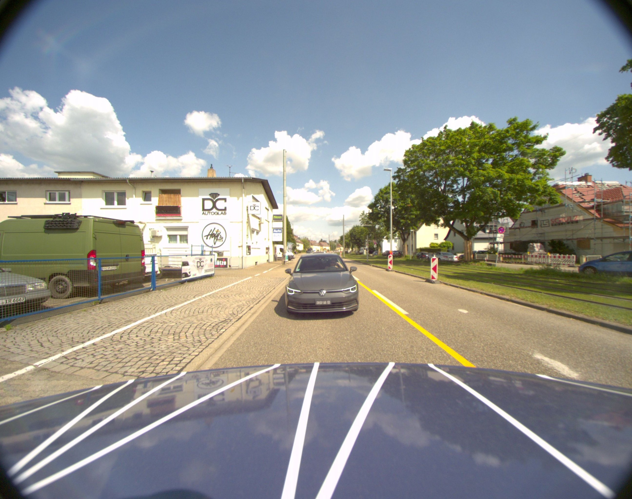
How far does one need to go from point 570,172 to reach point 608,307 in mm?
29609

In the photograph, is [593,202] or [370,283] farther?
[593,202]

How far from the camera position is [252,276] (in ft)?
45.4

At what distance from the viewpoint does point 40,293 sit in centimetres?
527

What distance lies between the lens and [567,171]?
996 inches

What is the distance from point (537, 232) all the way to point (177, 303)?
1603 inches

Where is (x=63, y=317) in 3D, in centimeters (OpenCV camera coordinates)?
(-617, 160, 540)

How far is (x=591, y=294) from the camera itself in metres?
8.22

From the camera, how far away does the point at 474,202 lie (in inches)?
798

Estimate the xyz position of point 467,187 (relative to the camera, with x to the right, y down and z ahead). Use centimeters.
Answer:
(1498, -647, 2209)

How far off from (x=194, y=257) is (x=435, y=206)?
24194 mm

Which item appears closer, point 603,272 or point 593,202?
point 603,272

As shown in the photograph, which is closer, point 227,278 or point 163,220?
point 227,278

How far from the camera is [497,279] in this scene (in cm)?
1266

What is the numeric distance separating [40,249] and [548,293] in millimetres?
17216

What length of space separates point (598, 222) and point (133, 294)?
128ft

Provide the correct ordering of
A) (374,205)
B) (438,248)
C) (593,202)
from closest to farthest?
(593,202) → (374,205) → (438,248)

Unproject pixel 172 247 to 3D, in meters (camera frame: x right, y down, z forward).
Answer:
(-11.78, -0.37, 17.98)

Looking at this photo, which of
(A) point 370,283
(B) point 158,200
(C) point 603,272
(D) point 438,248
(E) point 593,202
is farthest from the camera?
(D) point 438,248

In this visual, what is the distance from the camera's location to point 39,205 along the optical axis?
17930 millimetres

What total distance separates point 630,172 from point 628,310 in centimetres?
875

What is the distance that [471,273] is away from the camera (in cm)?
1551

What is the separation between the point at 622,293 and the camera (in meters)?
8.33
